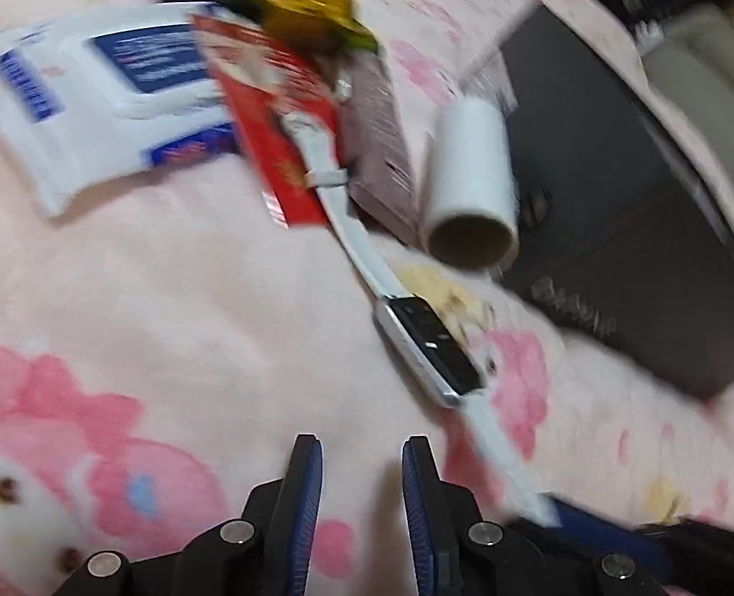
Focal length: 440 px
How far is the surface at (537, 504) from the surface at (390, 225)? 121mm
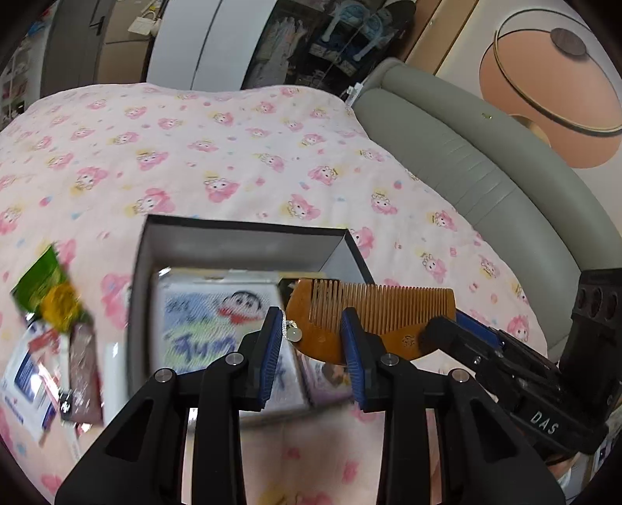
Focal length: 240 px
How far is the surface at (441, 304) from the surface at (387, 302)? 42mm
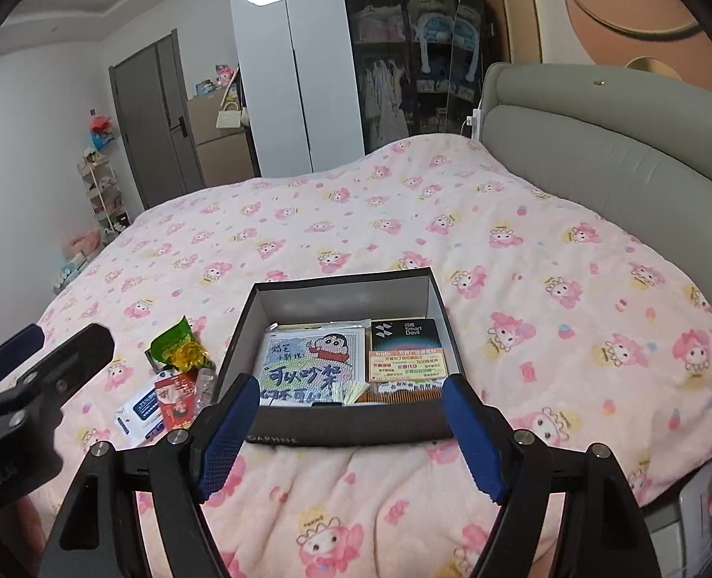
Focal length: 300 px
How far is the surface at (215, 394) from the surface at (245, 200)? 922mm
